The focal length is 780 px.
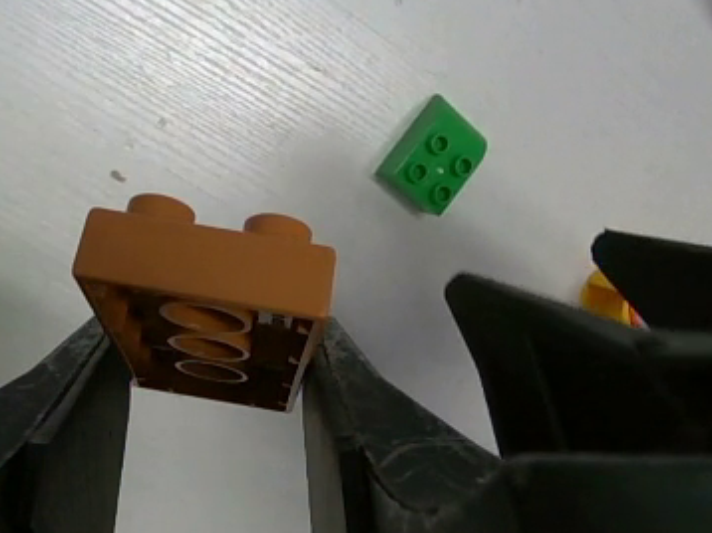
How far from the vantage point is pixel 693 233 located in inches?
17.71

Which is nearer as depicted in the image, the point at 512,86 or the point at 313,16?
the point at 313,16

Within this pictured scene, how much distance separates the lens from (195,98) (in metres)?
0.332

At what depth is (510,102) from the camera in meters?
0.392

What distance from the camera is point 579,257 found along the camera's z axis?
42.4 cm

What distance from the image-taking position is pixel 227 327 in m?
0.107

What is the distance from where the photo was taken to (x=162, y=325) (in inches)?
4.56

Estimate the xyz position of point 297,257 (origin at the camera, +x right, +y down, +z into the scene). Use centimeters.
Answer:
(-0.7, -0.1, 9.5)

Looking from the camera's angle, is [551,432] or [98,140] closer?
[551,432]

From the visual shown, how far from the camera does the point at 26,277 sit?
31.7 centimetres

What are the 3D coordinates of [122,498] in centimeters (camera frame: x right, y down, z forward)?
(-10.7, 10.7, 35.0)

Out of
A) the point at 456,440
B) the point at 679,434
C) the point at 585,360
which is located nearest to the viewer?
the point at 456,440

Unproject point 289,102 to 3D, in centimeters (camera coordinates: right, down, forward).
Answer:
(-3.0, -7.4, 34.9)

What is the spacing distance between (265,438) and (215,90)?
0.538ft

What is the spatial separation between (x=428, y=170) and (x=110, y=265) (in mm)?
277

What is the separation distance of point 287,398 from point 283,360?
24 mm

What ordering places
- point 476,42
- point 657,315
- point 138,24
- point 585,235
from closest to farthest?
point 657,315, point 138,24, point 476,42, point 585,235

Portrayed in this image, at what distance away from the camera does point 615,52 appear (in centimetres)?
41.1

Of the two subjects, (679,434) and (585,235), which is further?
(585,235)

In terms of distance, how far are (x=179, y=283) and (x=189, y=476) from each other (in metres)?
0.291

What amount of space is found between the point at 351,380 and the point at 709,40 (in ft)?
1.302

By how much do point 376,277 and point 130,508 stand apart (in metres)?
0.158

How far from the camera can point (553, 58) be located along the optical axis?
0.398 meters
